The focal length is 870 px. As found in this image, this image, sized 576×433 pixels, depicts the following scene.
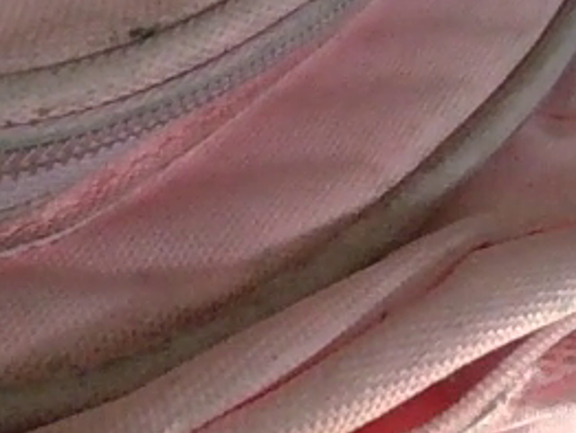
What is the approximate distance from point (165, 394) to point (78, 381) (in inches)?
0.76

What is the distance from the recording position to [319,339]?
12.0cm

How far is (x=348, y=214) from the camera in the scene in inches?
5.68

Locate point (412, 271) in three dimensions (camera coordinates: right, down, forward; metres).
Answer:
(0.019, 0.008, 0.130)

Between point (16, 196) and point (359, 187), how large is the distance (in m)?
0.055

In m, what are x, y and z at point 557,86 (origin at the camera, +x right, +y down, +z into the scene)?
(0.054, -0.026, 0.176)

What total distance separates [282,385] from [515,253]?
0.129 feet

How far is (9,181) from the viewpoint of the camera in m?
0.126

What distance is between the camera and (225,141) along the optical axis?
14.5cm

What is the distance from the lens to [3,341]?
0.395 feet

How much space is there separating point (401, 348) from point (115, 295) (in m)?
0.043

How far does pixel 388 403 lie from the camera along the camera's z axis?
0.116 metres

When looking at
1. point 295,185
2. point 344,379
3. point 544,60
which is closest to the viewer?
point 344,379

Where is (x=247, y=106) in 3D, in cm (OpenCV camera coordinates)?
(-0.7, -1.9, 14.9)

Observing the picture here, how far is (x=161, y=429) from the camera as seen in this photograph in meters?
0.108

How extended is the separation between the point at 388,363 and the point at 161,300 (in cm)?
3.6

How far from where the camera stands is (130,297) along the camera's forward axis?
0.128 meters

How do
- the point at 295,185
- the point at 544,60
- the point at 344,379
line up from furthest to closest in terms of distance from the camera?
1. the point at 544,60
2. the point at 295,185
3. the point at 344,379

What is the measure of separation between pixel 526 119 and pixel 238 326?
0.242 ft

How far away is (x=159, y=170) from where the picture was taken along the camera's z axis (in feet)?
0.457

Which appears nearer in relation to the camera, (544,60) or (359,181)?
(359,181)
